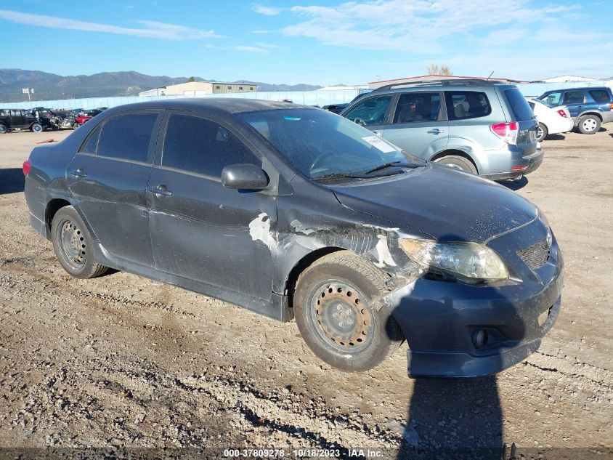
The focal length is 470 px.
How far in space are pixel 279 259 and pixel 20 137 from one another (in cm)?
2952

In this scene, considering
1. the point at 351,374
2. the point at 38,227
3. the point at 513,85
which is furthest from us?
the point at 513,85

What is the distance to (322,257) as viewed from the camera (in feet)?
10.1

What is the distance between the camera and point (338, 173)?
3433mm

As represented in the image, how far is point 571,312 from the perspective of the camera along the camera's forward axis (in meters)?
3.88

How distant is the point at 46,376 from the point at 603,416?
11.2ft

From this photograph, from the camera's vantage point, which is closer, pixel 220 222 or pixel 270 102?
pixel 220 222

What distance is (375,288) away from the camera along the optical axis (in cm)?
280

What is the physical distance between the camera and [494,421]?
261 cm

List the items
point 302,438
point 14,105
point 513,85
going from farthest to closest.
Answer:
point 14,105 > point 513,85 > point 302,438

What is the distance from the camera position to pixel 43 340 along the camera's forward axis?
3.60 metres

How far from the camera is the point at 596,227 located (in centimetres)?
614

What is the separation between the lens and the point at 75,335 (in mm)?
3671

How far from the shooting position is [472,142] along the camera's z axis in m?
7.28

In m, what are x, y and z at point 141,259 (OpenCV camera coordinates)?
(-1.40, 0.25, 3.99)

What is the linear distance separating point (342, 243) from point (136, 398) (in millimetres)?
1574

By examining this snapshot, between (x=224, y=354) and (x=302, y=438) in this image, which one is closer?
(x=302, y=438)

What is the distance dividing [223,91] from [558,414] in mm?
76931

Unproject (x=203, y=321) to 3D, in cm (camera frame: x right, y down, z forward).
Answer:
(-86, 76, 389)

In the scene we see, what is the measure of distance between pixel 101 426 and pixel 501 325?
2.32m

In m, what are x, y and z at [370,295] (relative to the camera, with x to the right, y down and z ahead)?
(0.38, 0.39, 2.83)

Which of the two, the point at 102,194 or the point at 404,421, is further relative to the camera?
the point at 102,194

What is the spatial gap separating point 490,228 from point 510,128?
4921mm
